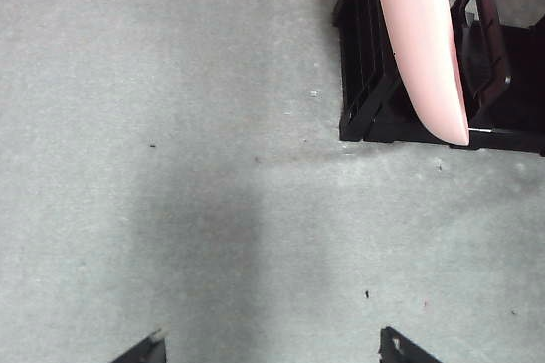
(1) Left/right offset of the pink plate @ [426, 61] with respect to the end effector? (Unit: inches)
Solution: From here, 2.8 in to the right.
(2) Estimate depth: the pink plate. (Unit: inches)
Solution: It's 8.6 in away.
